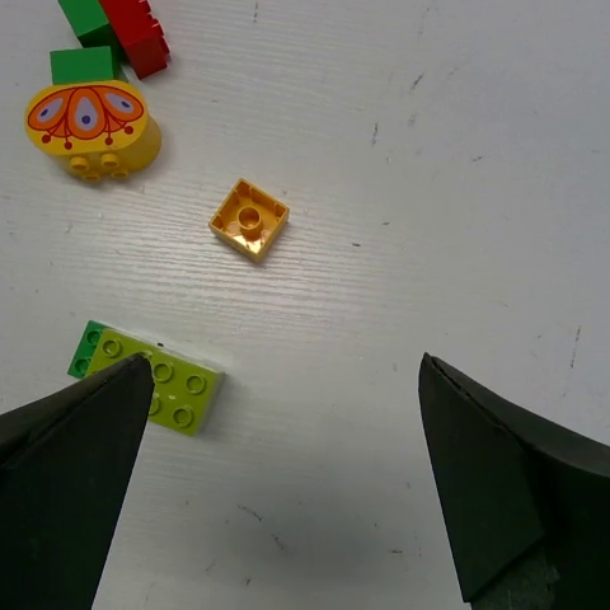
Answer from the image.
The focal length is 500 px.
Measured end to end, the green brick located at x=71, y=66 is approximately 3.5cm.
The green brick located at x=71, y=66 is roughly 1.8cm across.
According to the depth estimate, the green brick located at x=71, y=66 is 25.9cm from the camera.
